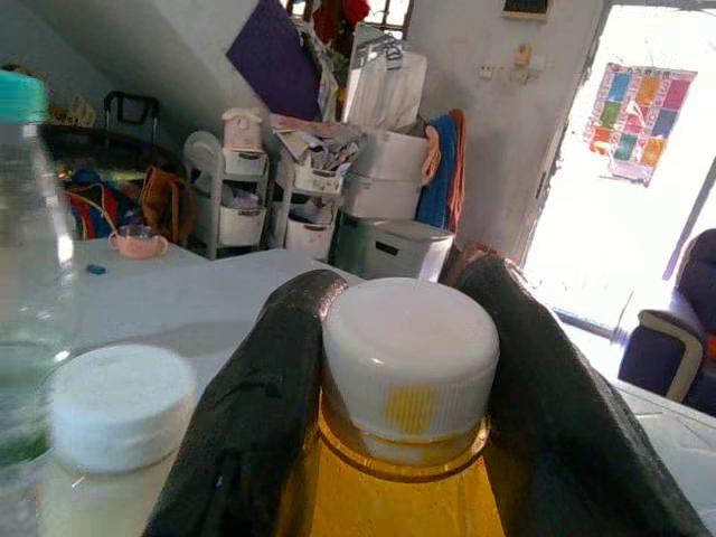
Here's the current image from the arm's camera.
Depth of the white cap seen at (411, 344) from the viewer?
2.6 inches

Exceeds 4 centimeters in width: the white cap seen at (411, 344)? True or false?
false

